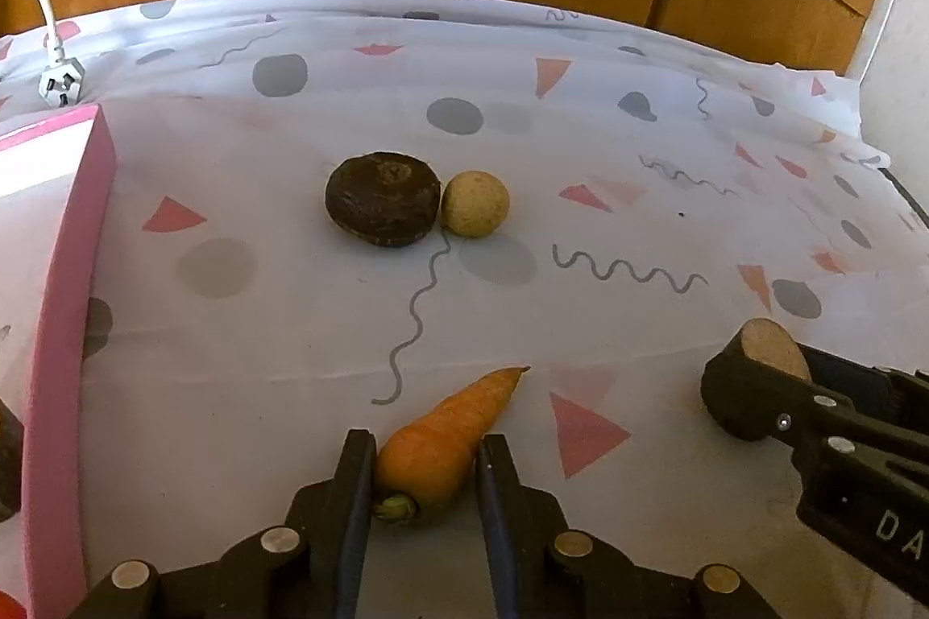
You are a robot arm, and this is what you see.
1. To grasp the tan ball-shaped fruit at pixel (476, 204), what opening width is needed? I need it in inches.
1 inch.
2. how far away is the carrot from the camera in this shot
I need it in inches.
4 inches.
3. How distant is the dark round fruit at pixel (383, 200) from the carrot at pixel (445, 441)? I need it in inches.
4 inches.
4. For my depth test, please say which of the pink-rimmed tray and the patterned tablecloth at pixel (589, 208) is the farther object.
The patterned tablecloth.
